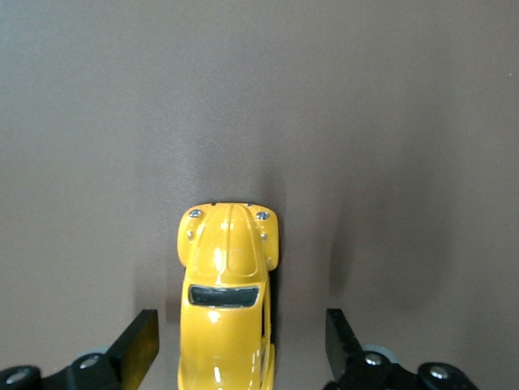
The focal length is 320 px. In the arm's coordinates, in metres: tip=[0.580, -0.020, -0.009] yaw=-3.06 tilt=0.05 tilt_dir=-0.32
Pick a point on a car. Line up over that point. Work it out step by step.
Car: pixel (228, 284)
Spot straight below the gripper: (242, 317)
Offset right in the image: about -0.002 m
Offset up in the image: about 0.028 m
Image right, in the arm's axes = (cos(yaw), sin(yaw)) = (cos(-3.06), sin(-3.06)) = (-0.997, -0.082)
Image up, in the arm's axes = (-sin(yaw), cos(yaw)) = (0.082, -0.997)
Move = offset right * image right + offset up * image up = -0.002 * (-0.997, -0.082) + 0.028 * (0.082, -0.997) = (0.004, -0.028) m
Target = tip + move = (0.580, -0.020) + (0.004, -0.028) = (0.584, -0.048) m
Length of the move = sqrt(0.004^2 + (-0.028)^2) = 0.028 m
Lined up to begin with (within 0.02 m)? 0.028 >= 0.02, so no
